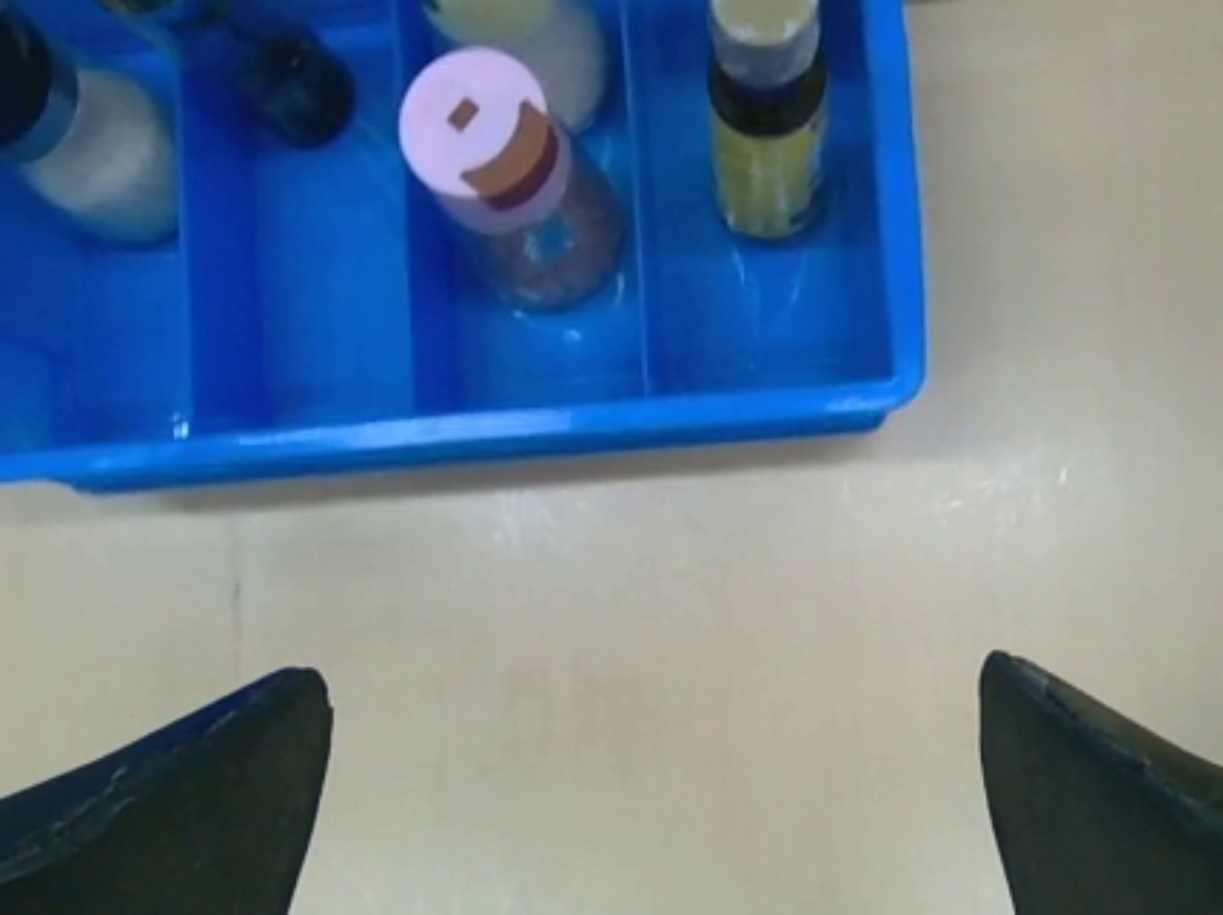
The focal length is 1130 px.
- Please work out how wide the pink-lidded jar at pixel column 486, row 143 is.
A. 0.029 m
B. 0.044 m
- B. 0.044 m
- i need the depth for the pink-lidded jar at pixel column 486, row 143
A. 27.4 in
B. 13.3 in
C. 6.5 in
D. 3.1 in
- B. 13.3 in
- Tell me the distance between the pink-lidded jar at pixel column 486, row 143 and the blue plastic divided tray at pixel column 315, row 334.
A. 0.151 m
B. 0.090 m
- A. 0.151 m
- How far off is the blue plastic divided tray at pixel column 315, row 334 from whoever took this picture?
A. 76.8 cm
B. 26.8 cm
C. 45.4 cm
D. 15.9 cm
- C. 45.4 cm
